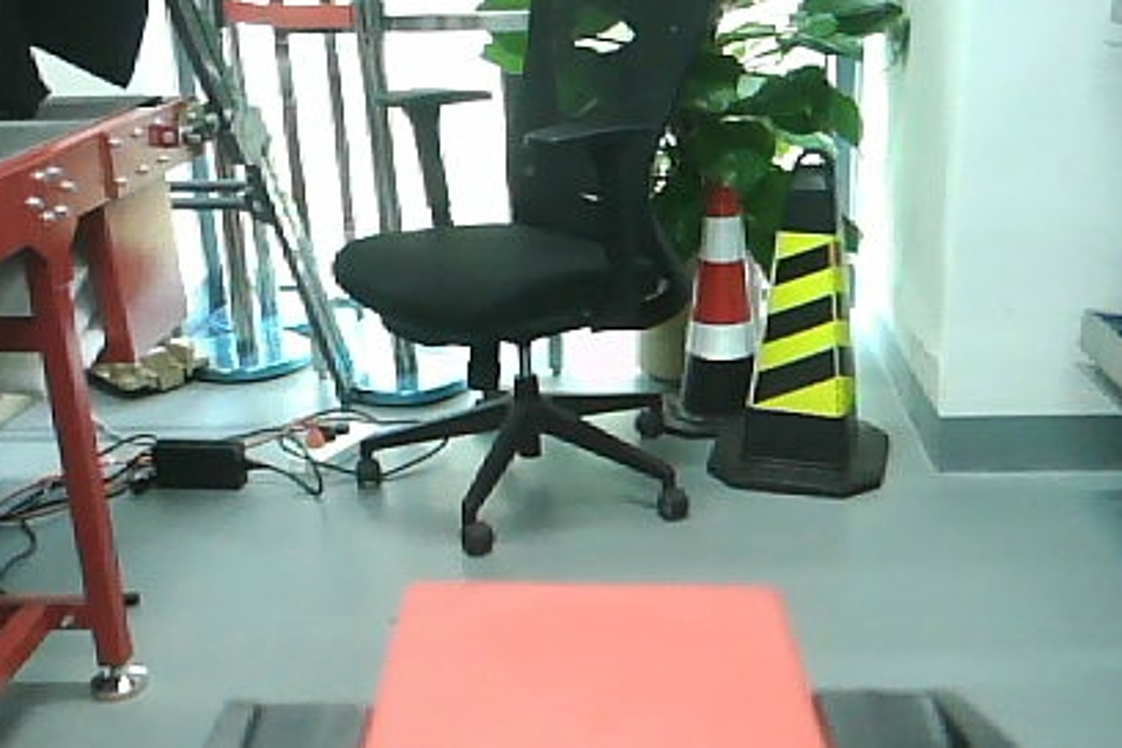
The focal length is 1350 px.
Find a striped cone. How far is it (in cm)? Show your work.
Pixel: (724, 309)
Endpoints: (700, 435), (742, 214)
Apparent span = √((742 − 700)² + (435 − 214)²) = 225 px
True span ≈ 44.8 cm
Distance from the camera = focal length × true span / apparent span = 1350 × 44.8 / 225 = 268.8 cm
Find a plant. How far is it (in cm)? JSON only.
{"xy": [760, 103], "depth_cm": 259.8}
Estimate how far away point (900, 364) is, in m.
2.820
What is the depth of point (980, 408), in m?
2.460
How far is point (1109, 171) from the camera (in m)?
2.267
